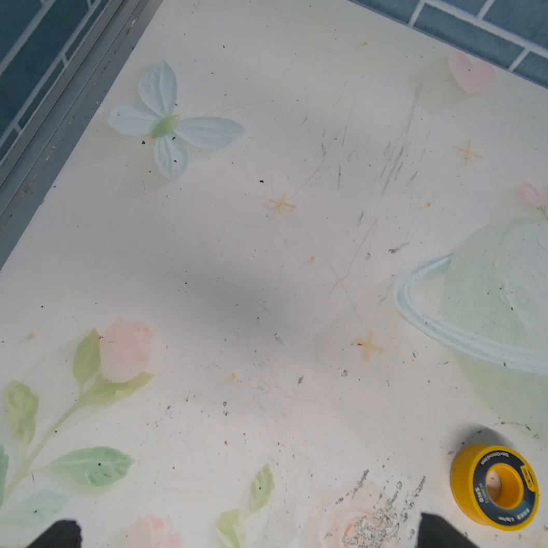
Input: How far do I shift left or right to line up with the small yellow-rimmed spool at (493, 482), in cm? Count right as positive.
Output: 18.6
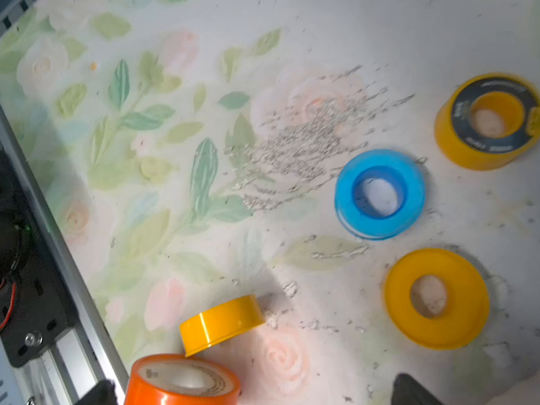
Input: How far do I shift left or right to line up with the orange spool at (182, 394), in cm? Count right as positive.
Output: -3.6
